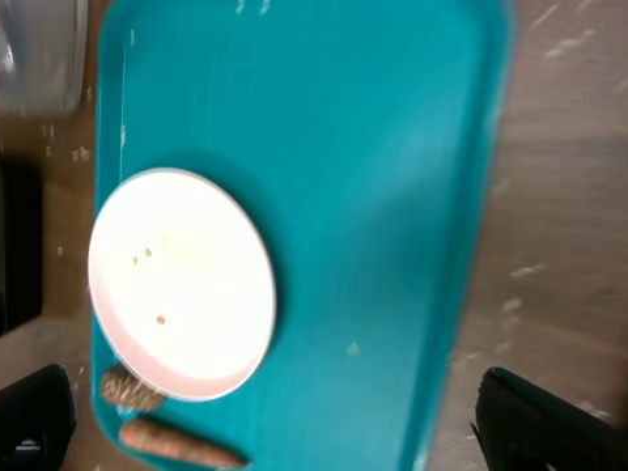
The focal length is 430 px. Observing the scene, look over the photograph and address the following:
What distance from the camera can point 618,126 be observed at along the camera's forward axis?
9.33 inches

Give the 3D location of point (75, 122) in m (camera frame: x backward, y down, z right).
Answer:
(-0.375, -0.106, -0.223)

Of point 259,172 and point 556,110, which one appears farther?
point 259,172

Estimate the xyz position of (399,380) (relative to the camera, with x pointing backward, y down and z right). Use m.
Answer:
(-0.296, 0.099, 0.058)

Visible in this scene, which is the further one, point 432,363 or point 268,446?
point 268,446

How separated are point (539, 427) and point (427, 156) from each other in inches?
8.29

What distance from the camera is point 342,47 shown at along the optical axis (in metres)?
0.28

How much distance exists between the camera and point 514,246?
0.858 ft

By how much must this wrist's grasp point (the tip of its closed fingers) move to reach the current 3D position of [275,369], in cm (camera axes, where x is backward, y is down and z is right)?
(-23.6, 7.0, -2.1)

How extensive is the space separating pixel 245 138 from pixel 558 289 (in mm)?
224

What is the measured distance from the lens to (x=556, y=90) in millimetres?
244

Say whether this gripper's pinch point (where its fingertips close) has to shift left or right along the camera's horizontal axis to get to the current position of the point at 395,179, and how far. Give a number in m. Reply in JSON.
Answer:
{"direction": "right", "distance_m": 0.061}

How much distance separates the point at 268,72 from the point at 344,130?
0.230ft

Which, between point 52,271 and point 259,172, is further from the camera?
point 52,271

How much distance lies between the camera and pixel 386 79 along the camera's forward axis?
0.888 ft

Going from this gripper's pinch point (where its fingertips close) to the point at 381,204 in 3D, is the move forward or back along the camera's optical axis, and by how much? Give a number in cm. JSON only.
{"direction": "forward", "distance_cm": 18.9}

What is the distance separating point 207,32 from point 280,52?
0.06 metres

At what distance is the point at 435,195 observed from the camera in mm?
271

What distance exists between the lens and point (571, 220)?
250mm

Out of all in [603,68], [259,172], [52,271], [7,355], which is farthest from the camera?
[7,355]

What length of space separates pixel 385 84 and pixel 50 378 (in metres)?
0.25

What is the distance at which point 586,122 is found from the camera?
241mm

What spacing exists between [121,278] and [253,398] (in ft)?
0.52

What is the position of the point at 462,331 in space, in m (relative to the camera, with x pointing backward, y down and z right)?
(-0.279, 0.061, 0.093)

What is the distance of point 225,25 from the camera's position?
0.30 meters

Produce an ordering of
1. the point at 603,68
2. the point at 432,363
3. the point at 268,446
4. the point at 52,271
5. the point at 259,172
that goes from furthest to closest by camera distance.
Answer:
the point at 52,271
the point at 268,446
the point at 259,172
the point at 432,363
the point at 603,68

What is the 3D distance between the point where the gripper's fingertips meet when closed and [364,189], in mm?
207
